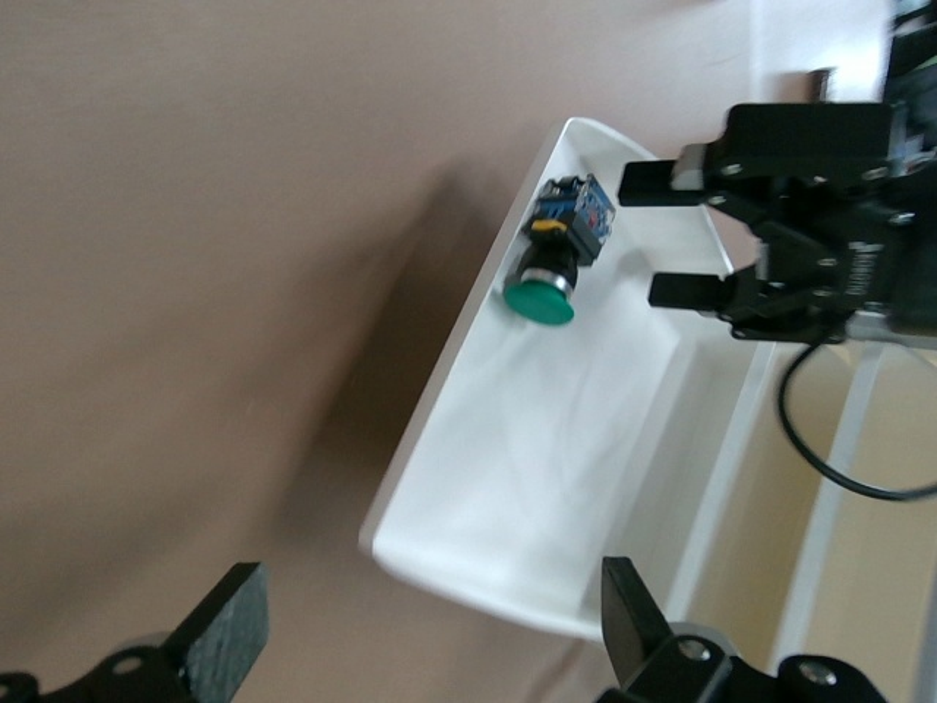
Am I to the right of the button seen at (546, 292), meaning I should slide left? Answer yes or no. no
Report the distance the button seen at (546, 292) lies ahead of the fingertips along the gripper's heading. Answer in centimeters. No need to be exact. Approx. 13 cm.
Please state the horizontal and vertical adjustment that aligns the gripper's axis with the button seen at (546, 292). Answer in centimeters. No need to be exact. Go 5 cm right and 8 cm up.
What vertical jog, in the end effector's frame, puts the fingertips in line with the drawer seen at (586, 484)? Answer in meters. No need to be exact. Move 0.04 m down.
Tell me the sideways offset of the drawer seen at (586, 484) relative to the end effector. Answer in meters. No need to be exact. Probably 0.09 m right.
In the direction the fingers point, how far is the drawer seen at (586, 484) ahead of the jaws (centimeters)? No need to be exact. Close to 23 cm.
